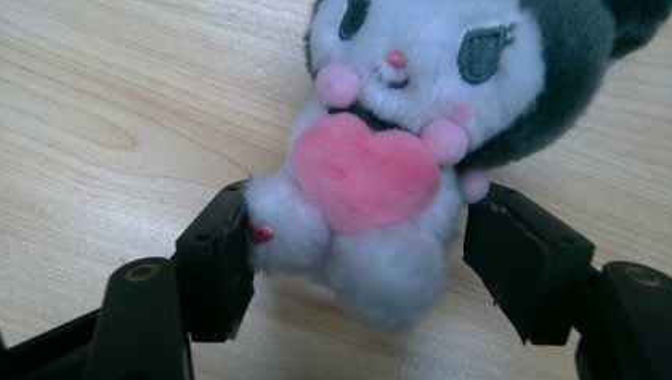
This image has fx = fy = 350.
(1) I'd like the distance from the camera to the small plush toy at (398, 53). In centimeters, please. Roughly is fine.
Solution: 7 centimeters.
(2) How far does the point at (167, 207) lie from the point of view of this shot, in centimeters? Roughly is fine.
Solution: 12 centimeters.
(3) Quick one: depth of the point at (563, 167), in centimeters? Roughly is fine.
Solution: 12 centimeters.
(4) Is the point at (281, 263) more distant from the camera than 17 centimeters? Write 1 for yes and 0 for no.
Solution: 0
